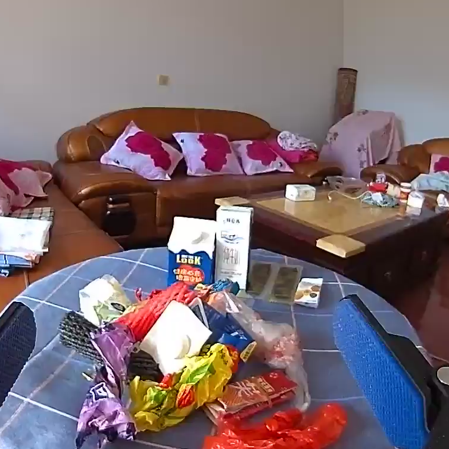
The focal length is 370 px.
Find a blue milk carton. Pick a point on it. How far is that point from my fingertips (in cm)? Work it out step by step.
Where the fingertips would meet: at (183, 300), depth ~ 12.9 cm
Blue milk carton: at (193, 236), depth ~ 57.4 cm
Forward = object depth - fingertip depth = 57.4 - 12.9 = 44.5 cm
Right of the fingertips ~ 2.0 cm
Down from the fingertips ~ 2.2 cm
Total distance = sqrt(forward**2 + right**2 + down**2) = sqrt(44.5**2 + 2.0**2 + 2.2**2) = 44.6 cm
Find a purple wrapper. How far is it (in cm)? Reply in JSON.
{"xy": [103, 413], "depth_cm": 26.6}
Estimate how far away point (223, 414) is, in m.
0.302
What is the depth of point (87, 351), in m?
0.365
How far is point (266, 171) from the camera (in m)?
2.858
